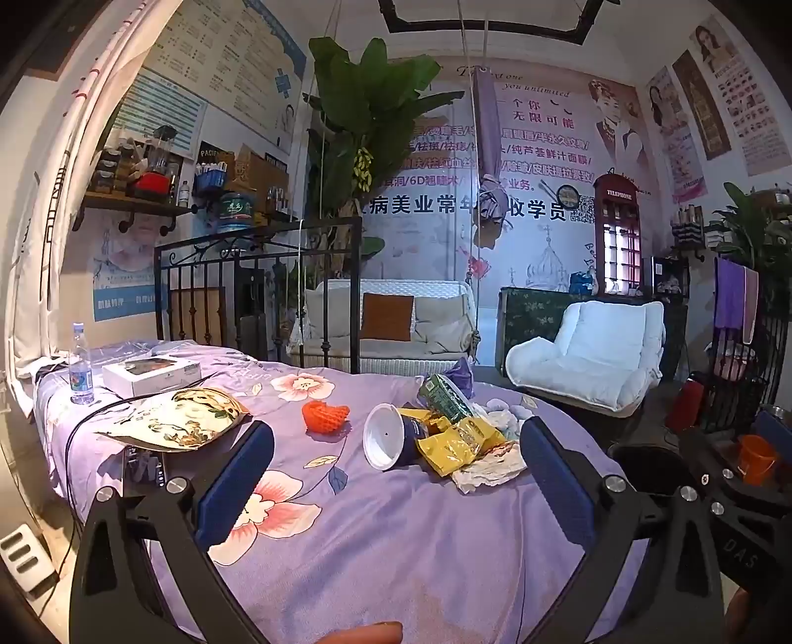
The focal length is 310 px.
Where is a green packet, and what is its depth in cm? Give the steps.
Location: (441, 394)
Edge pixels: (434, 411), (459, 390)
Size in pixels = √((459 - 434)² + (411 - 390)²) = 33 px
Real size ≈ 5.3 cm
Depth = focal length · real size / size in pixels = 310 · 5.3 / 33 = 49.8 cm
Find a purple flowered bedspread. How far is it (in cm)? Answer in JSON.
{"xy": [334, 542], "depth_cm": 23.7}
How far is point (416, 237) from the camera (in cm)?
283.3
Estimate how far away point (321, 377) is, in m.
0.764
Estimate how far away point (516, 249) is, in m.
2.651
